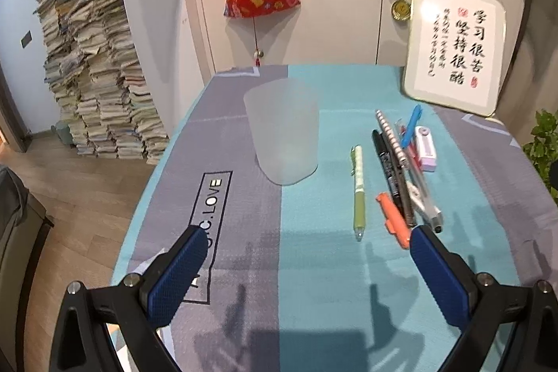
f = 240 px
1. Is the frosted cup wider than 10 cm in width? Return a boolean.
false
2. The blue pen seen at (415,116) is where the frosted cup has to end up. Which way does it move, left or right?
right
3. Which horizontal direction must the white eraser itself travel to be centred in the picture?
left
